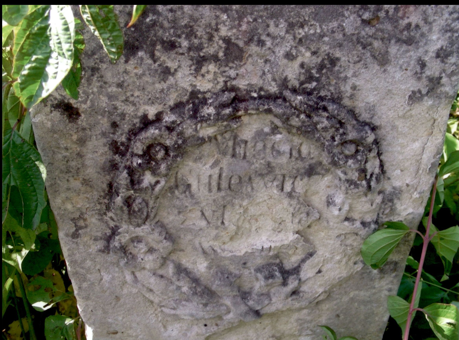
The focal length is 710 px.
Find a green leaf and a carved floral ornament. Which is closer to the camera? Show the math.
Green leaf: at (42, 51), depth ~ 68.5 cm
Carved floral ornament: at (244, 204), depth ~ 90.0 cm
Depths: 68.5 < 90.0
Closer: green leaf
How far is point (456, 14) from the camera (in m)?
0.81
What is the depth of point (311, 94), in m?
0.83
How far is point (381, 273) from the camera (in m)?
1.00
